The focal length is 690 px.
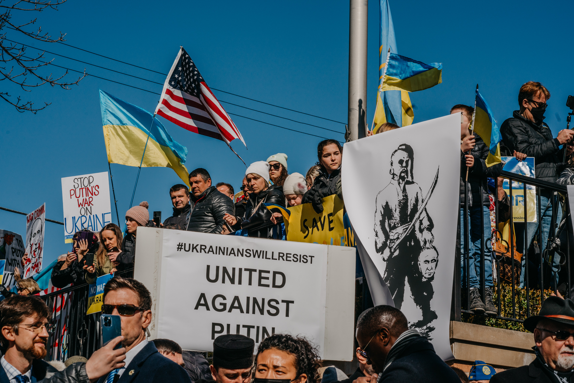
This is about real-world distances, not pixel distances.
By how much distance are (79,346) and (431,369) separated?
23.4ft

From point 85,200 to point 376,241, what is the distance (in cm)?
830

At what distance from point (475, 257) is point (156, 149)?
18.7 feet

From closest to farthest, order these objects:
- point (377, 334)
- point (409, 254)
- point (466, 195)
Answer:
point (377, 334) < point (409, 254) < point (466, 195)

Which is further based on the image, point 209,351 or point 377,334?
point 209,351

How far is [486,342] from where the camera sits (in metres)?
6.22

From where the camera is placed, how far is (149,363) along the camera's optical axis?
12.2ft

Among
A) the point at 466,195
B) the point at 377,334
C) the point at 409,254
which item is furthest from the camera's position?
the point at 466,195

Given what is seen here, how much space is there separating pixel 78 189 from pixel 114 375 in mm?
9635

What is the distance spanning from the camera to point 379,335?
4.21 m

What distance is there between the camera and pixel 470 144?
6543 mm

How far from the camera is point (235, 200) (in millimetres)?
11672

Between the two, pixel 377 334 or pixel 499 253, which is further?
pixel 499 253

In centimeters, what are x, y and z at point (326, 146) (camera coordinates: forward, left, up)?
(743, -42, 48)

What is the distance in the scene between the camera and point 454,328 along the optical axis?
600cm

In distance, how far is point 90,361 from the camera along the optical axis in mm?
3402

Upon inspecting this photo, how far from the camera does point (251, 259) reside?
6.16 m

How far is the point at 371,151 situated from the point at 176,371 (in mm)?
2980

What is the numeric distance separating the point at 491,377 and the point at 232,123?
564 centimetres

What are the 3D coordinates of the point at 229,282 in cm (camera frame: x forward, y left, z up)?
(607, 50, -79)

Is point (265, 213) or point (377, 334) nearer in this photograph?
point (377, 334)

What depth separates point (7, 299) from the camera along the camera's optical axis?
4504 mm

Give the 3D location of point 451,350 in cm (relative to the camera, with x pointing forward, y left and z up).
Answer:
(569, -135, -131)
